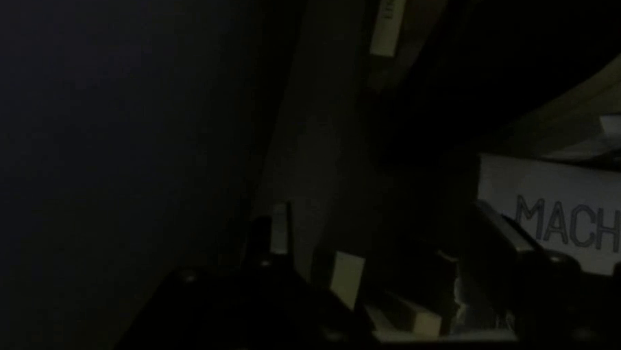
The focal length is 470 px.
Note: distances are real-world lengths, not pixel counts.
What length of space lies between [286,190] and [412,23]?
181 millimetres

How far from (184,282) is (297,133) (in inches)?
9.38

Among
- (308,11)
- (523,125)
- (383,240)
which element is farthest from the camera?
(308,11)

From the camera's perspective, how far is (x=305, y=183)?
0.337 m

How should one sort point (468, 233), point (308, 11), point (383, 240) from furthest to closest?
point (308, 11) → point (383, 240) → point (468, 233)

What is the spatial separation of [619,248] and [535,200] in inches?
1.26

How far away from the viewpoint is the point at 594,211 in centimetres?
17.3

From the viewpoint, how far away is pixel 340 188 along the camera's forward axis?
336 mm

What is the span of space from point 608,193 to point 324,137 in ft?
0.645

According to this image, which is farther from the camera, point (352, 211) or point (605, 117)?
point (352, 211)

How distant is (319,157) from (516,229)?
0.203 meters

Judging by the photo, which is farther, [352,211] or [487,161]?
[352,211]

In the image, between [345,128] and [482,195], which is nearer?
[482,195]

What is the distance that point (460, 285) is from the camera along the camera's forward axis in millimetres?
167

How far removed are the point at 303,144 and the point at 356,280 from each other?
18.7cm

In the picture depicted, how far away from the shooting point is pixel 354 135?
342 millimetres

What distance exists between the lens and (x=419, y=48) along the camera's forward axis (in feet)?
0.661

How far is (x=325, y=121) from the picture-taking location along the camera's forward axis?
1.130 feet

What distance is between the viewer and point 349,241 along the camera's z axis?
1.084 feet

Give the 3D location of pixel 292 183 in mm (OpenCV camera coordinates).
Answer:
(-13, 6, 337)

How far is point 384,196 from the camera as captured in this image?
13.18 inches

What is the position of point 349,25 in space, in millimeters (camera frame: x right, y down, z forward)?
(29, -114, 356)

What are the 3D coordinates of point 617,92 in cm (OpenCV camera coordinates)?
(8.6, -2.3, 13.6)
